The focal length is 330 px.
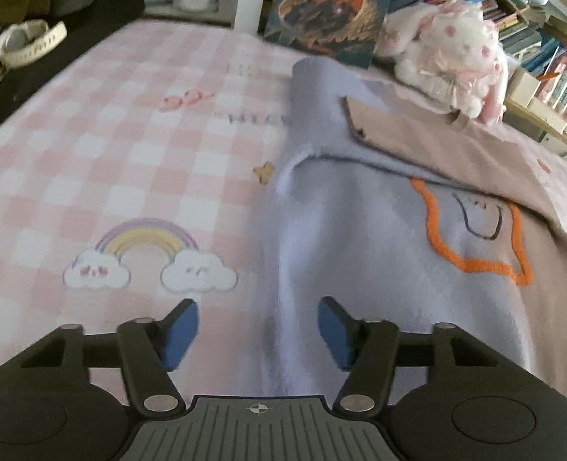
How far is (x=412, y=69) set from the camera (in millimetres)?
438

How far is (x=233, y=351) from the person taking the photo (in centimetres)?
16.8

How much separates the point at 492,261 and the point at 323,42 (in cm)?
37.0

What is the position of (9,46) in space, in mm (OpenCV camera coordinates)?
(-318, -217, 248)

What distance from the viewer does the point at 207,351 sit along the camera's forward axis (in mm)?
164

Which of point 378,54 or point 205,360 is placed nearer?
point 205,360

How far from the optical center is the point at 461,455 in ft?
0.139

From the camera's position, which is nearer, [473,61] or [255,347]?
[255,347]

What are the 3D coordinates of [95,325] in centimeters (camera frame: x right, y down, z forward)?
(-10.0, 5.2, 15.4)

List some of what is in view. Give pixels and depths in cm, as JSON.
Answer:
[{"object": "pink checked table cover", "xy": [88, 147], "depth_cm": 23.3}]

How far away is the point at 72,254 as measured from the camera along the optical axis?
6.90 inches

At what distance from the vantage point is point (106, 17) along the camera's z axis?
0.356 metres

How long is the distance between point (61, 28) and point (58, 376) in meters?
0.392

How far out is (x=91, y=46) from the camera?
0.342 meters

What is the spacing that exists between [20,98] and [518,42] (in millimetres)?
829

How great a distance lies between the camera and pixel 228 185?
241 mm

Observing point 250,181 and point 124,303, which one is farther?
point 250,181

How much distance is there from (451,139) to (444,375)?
14.20 inches
